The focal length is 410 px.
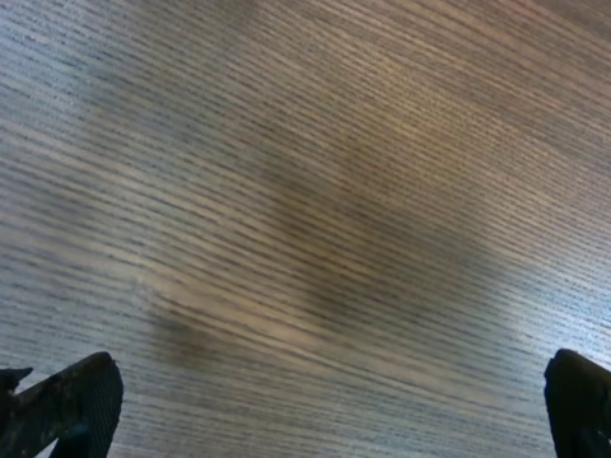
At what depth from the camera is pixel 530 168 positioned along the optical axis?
14.0 cm

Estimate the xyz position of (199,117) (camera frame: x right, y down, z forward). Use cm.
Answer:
(-3.1, -3.2, 12.3)

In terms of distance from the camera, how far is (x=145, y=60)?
0.392 feet

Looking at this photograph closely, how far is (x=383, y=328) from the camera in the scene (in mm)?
138

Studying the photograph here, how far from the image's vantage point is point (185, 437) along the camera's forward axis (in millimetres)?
132

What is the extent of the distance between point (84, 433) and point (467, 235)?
0.120m

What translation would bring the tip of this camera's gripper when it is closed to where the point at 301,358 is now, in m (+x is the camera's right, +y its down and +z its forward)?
(-0.007, 0.008, 0.040)

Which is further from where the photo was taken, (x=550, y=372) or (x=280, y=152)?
(x=280, y=152)

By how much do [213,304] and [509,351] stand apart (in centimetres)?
10.8

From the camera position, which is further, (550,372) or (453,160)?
(453,160)

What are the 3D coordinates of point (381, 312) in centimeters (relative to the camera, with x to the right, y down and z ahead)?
(2.6, 2.8, 13.8)

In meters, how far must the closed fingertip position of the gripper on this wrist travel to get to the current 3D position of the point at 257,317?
0.043

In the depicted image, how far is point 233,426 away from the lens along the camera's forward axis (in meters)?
0.134

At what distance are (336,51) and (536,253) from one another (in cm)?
10.0

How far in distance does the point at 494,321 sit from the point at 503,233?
0.032 meters

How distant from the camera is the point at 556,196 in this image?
143 millimetres

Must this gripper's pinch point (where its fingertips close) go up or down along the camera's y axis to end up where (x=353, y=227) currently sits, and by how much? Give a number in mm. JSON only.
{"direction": "up", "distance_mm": 35}

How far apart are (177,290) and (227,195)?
32 mm

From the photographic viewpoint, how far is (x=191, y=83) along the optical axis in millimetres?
122

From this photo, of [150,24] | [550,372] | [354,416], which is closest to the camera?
[550,372]

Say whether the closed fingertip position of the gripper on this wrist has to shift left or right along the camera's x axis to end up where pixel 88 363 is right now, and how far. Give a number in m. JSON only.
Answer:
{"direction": "left", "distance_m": 0.051}

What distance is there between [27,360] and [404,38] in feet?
0.486

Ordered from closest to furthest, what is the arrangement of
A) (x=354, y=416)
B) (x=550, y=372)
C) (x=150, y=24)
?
(x=550, y=372) < (x=150, y=24) < (x=354, y=416)

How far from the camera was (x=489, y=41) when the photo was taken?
133 mm

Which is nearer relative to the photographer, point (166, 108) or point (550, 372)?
point (550, 372)

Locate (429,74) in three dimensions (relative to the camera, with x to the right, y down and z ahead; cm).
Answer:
(4.0, -5.0, 13.2)

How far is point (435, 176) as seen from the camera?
0.135 m
